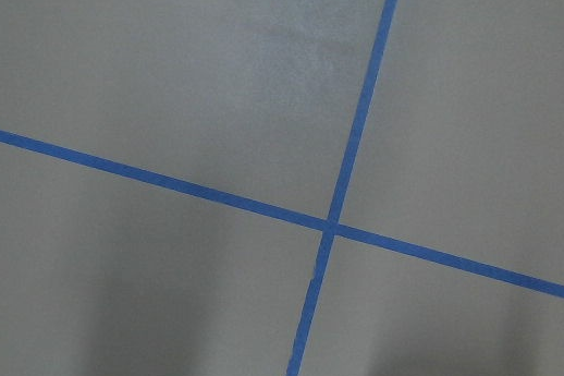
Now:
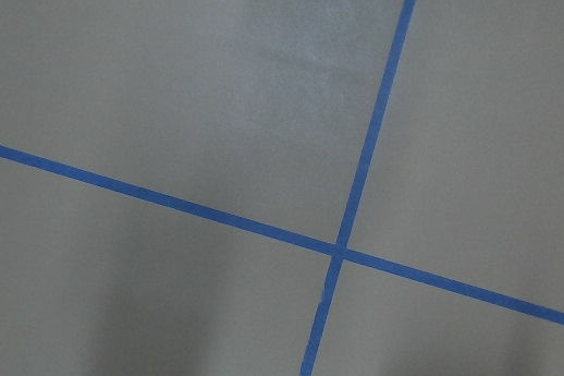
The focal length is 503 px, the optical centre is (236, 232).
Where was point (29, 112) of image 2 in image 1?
[10, 90]
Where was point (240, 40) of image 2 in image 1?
[225, 12]
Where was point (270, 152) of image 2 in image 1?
[258, 126]
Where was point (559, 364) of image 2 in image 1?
[556, 337]
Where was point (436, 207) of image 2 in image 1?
[429, 180]
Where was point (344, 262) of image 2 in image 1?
[336, 237]
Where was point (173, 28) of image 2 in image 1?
[156, 1]
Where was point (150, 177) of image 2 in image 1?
[136, 154]
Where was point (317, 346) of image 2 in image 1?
[309, 323]
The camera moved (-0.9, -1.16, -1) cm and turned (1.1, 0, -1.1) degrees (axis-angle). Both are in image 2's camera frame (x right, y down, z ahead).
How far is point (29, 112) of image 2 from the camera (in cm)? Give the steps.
Same point in image 1: (10, 90)
Lens distortion: small
With the camera's turn undone = (10, 90) rotated by (-1.1, 0, 1.1) degrees = (14, 96)
Disparity in y = 96 - 112 = -16 px
Pixels from centre = 96 - 232 = -136 px
Depth = (focal length × move down - pixels from centre × move ahead) / disparity = (503 × (-1.16) - (-136) × (-1)) / (-16) = (-583.48 - 136) / (-16) = -719.48 / (-16) = 45.0 cm
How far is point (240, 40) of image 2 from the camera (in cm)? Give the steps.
Same point in image 1: (225, 12)
Lens distortion: small
With the camera's turn undone = (225, 12) rotated by (-1.1, 0, 1.1) degrees = (229, 23)
Disparity in y = 23 - 40 = -17 px
Pixels from centre = 23 - 232 = -209 px
Depth = (focal length × move down - pixels from centre × move ahead) / disparity = (503 × (-1.16) - (-209) × (-1)) / (-17) = (-583.48 - 209) / (-17) = -792.48 / (-17) = 46.6 cm
